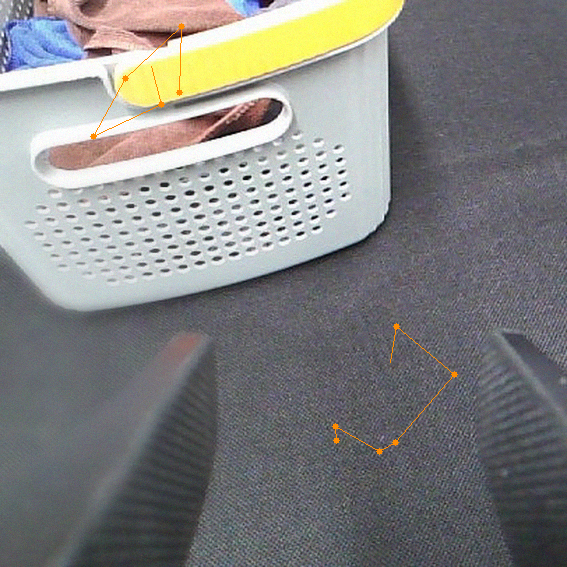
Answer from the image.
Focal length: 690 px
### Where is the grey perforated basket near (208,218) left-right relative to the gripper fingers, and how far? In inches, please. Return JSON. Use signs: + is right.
{"right_in": -3}

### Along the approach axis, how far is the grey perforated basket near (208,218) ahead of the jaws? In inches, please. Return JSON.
{"estimate_in": 10}

